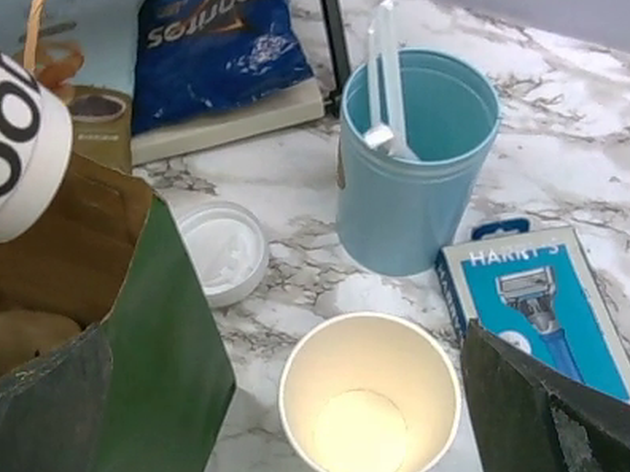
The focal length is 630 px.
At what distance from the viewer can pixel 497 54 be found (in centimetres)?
66.7

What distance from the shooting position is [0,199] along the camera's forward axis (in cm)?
19.9

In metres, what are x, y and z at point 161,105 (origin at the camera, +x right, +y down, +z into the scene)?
(-0.138, -0.117, 0.566)

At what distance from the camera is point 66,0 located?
622 millimetres

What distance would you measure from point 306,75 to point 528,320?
0.895 feet

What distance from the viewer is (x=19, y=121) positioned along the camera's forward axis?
19.7cm

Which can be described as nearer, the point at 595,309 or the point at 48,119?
the point at 48,119

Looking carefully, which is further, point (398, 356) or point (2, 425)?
point (398, 356)

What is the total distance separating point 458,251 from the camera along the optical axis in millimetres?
507

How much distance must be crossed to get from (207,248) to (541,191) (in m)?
0.308

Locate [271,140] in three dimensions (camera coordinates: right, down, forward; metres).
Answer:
(-0.042, -0.092, 0.608)

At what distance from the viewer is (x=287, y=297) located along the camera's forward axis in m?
0.524

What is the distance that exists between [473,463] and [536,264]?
165mm

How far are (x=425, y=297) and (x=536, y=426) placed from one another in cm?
42.7

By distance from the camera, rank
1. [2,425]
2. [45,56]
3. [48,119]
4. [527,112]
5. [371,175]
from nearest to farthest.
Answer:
[2,425], [48,119], [371,175], [45,56], [527,112]

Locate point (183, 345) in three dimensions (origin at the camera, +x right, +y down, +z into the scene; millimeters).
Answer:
(-68, 57, 322)

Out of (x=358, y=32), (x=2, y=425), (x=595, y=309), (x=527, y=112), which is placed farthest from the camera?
(x=358, y=32)

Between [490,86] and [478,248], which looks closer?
[490,86]

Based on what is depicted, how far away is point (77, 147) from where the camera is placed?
52.6 centimetres

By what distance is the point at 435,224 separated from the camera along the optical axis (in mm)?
472

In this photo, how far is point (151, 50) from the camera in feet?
1.966

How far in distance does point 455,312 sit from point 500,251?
63mm

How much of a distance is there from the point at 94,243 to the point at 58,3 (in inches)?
15.24
